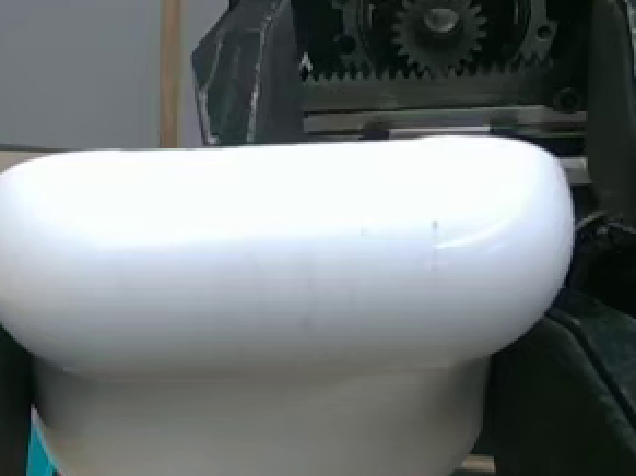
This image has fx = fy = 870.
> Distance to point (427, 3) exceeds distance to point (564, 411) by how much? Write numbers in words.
Eight centimetres.
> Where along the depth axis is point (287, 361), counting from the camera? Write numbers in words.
Eight centimetres.
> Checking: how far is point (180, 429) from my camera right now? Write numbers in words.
Nine centimetres.
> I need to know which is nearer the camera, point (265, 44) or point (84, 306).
Point (84, 306).
